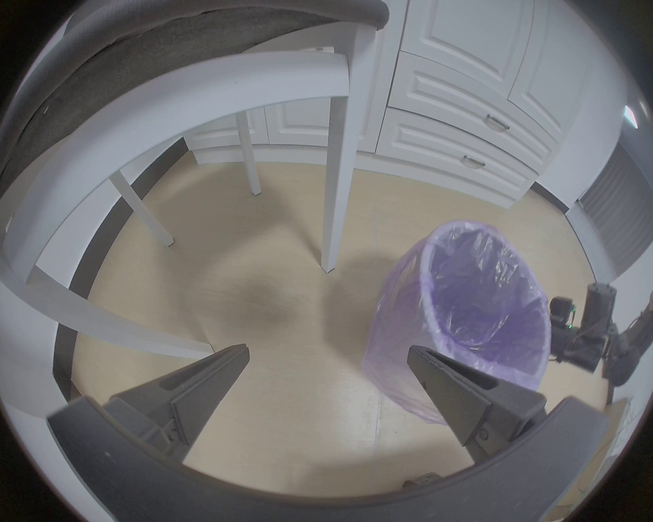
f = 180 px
- From the camera's point of view, is pixel [223, 174] more than 29 cm away?
A. Yes
B. No
- A
- Pixel [383, 242] or pixel [362, 204], farther from camera?
A. pixel [362, 204]
B. pixel [383, 242]
- A
- Determine the distance from pixel [225, 220] to pixel [472, 158].
A. 161 cm
B. 282 cm
C. 92 cm
D. 493 cm
- C
- Looking at this photo, would you say pixel [198, 344] is nearer to the camera than pixel [472, 158]?
A. Yes
B. No
- A
- What's the depth to pixel [225, 220]?
A. 30 cm
B. 18 cm
C. 49 cm
- C
- What is the depth value of pixel [210, 318]?
A. 10 cm
B. 5 cm
C. 18 cm
D. 35 cm
- D
